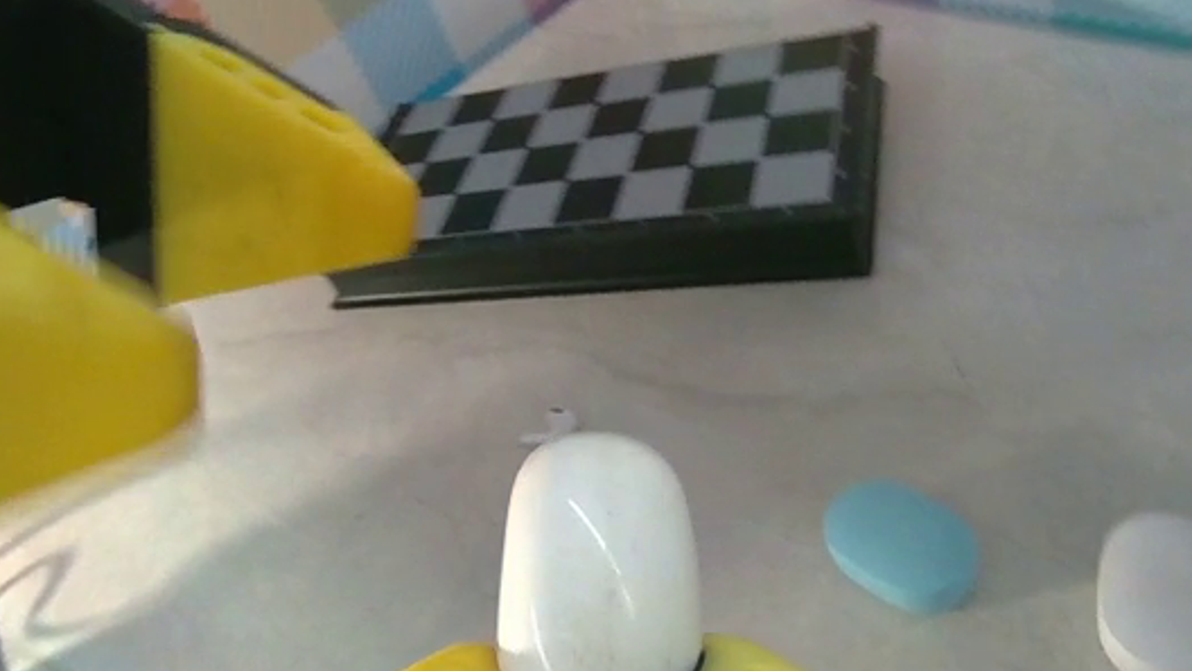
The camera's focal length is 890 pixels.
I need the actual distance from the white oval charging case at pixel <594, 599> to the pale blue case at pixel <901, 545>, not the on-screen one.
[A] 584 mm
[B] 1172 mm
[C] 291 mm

C

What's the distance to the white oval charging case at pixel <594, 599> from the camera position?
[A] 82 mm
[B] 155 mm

A

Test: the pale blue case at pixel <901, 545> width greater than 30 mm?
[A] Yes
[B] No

A

